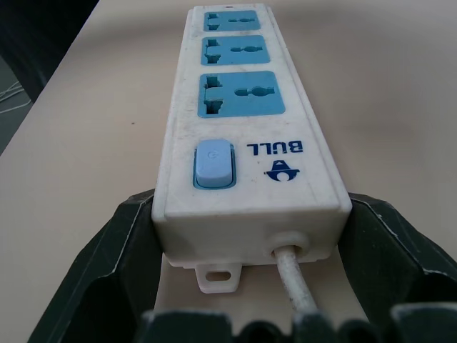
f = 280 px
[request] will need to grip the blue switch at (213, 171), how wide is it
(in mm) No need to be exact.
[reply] 11 mm.
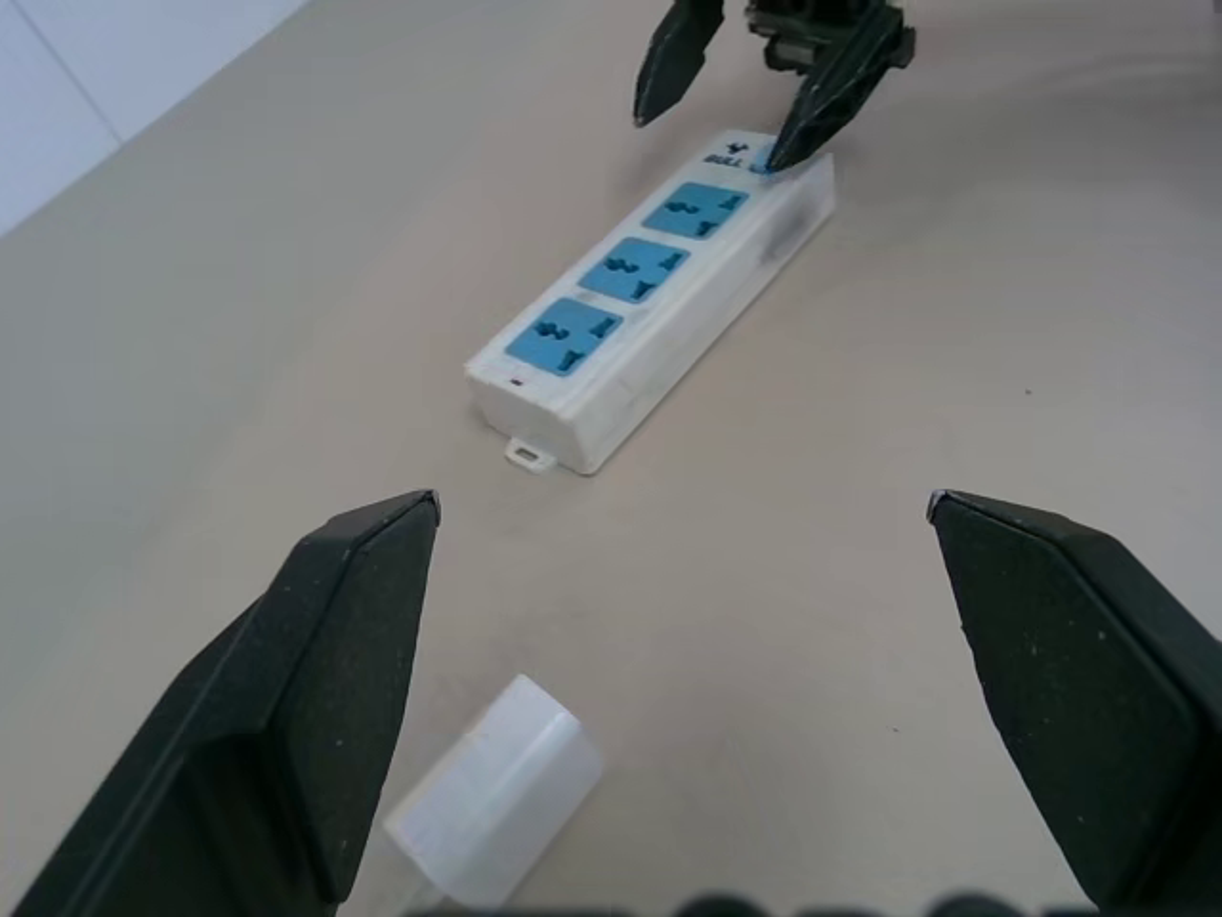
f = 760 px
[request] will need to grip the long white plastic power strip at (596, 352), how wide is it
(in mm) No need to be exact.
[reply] 62 mm.
